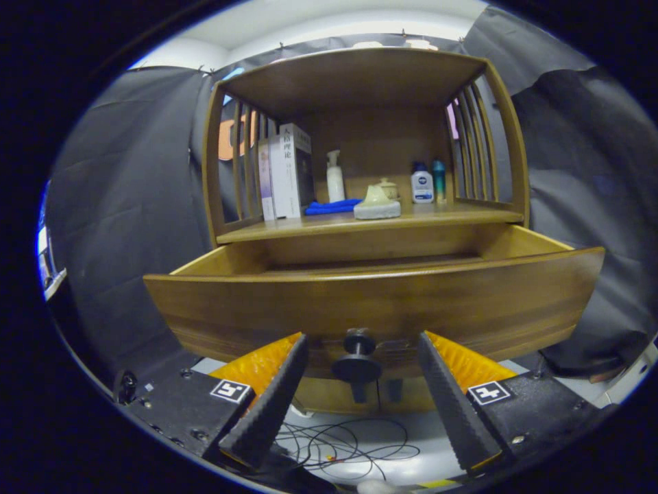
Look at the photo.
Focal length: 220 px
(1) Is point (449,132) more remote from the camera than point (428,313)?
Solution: yes
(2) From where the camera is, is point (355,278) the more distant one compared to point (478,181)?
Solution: no
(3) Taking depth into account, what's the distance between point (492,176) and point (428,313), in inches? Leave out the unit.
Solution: 15.0
